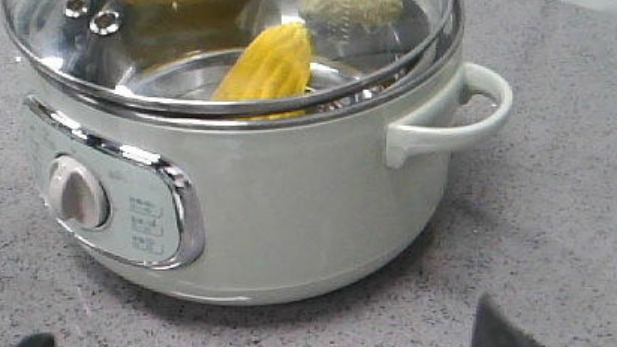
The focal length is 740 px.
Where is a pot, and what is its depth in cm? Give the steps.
Pixel: (249, 201)
Edge pixels: (26, 125), (504, 82)
Size in pixels = sqrt((504 - 26)^2 + (125 - 82)^2) = 480 px
True size: about 24.0 cm
Depth = focal length * true size / size in pixels = 740 * 24.0 / 480 = 37.0 cm
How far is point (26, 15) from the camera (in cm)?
39.7
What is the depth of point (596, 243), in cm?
44.8
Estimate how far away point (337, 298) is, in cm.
41.7
